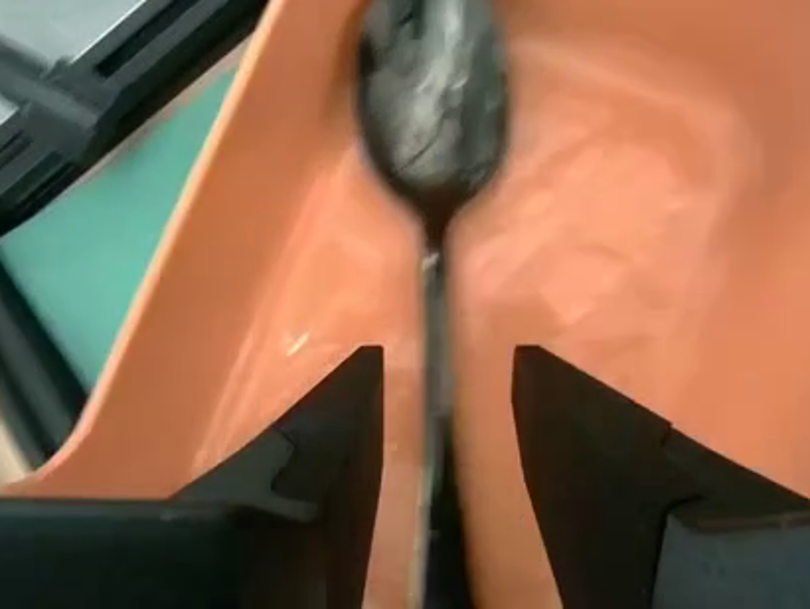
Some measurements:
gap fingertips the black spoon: 8.7 cm.
